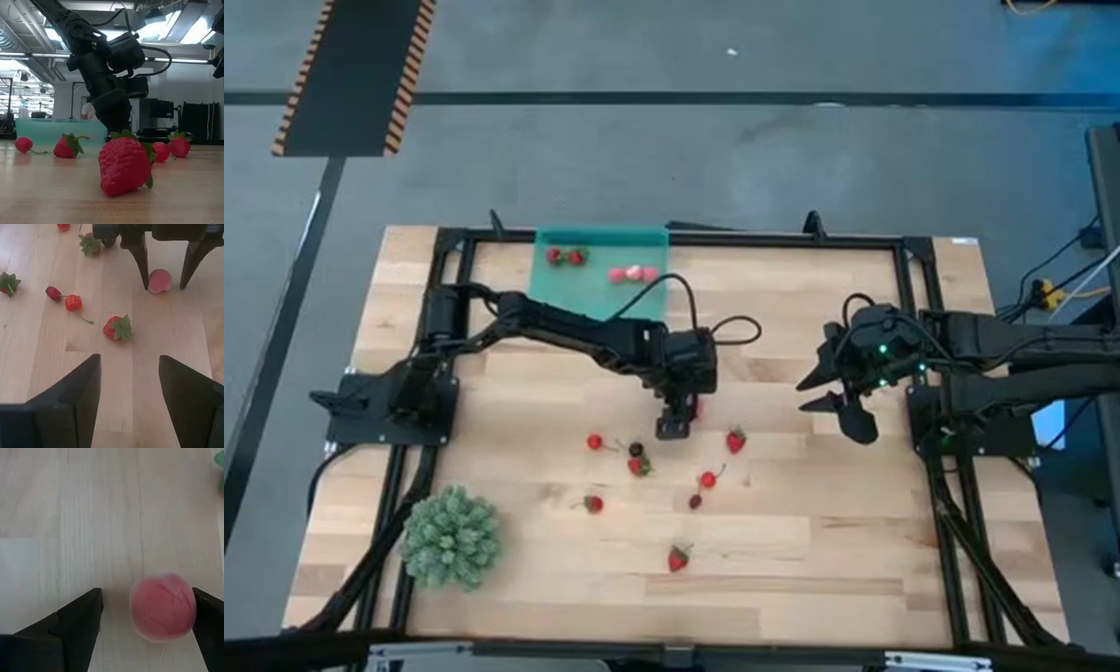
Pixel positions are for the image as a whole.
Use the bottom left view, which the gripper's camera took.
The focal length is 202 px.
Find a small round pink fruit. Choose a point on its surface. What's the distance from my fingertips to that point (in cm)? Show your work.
Where the fingertips would meet: at (146, 597), depth: about 11.0 cm
Small round pink fruit: at (163, 607), depth: about 8.7 cm
Ahead = object depth - fingertip depth = 8.7 - 11.0 = -2.3 cm
Right of the fingertips: about 0.5 cm
Down from the fingertips: about 0.0 cm
Total distance = sqrt(ahead^2 + right^2 + down^2) = sqrt((-2.3)^2 + 0.5^2 + 0.0^2) = 2.4 cm
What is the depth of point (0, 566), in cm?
10.8
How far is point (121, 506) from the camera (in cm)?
11.7
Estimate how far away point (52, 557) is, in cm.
11.1
